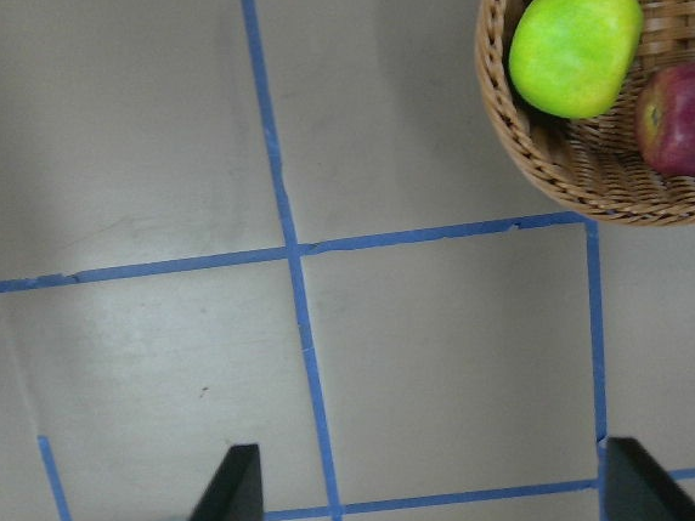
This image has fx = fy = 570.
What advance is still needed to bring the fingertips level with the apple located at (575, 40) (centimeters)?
19.1 cm
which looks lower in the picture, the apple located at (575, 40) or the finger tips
the finger tips
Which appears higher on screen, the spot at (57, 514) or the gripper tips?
the gripper tips
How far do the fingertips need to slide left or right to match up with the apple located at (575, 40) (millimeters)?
98 mm to the right
